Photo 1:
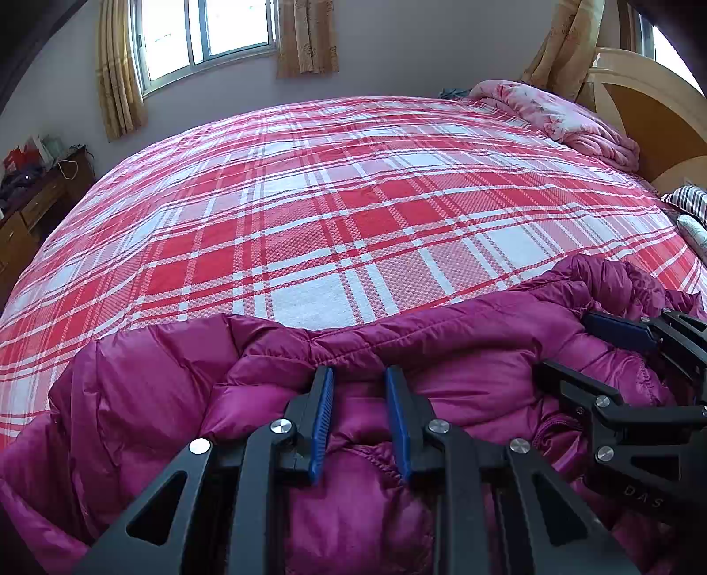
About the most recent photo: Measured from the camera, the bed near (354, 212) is 21 centimetres away.
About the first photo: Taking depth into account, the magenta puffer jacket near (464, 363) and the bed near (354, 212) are 15 centimetres apart.
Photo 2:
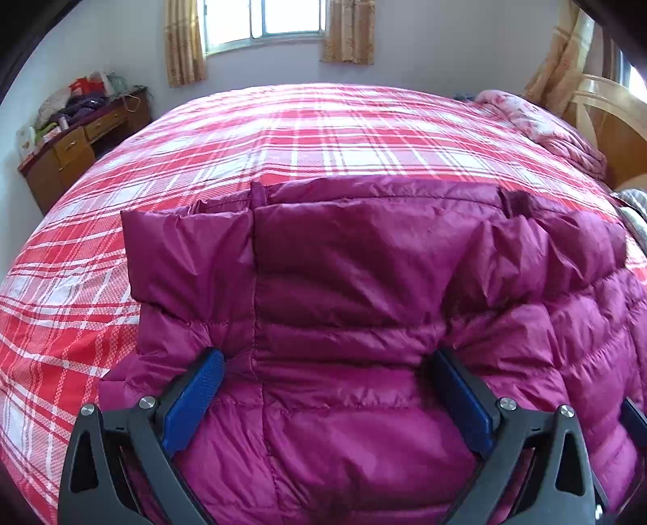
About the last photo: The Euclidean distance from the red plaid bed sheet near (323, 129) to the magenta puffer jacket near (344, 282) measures 27 centimetres.
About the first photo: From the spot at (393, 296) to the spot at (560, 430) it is 12 centimetres.
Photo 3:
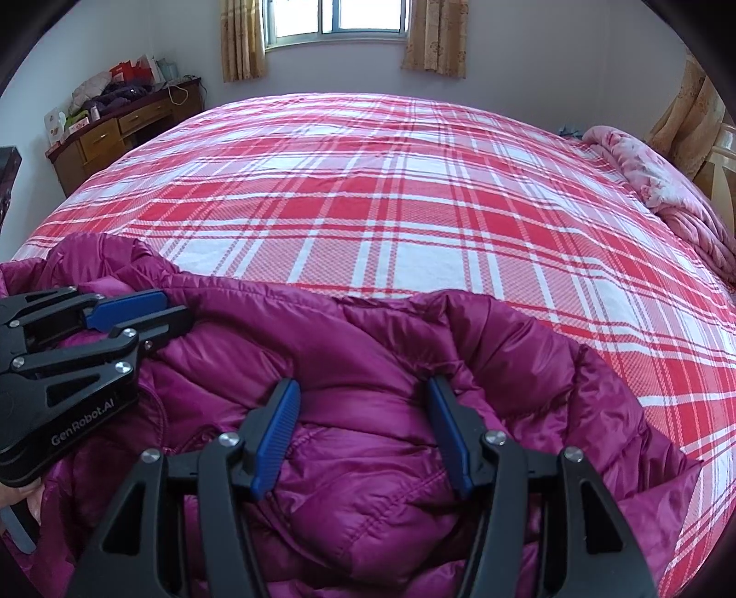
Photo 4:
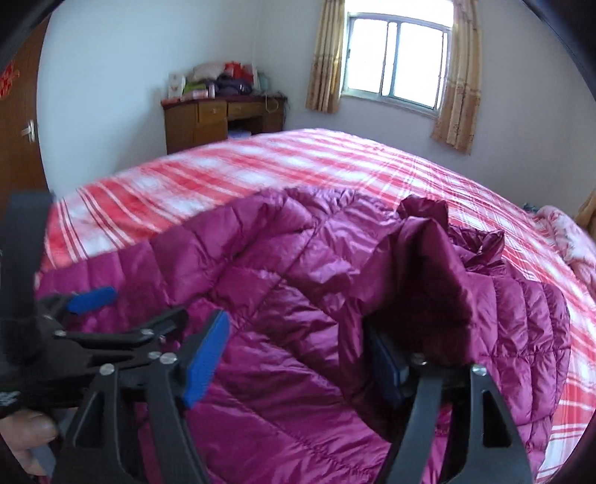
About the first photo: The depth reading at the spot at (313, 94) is 132 centimetres.
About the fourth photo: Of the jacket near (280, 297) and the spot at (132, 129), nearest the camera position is the jacket near (280, 297).
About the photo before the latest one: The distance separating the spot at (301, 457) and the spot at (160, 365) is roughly 8 centimetres.
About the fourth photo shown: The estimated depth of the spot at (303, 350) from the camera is 14 centimetres.
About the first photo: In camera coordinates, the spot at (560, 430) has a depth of 9 centimetres.
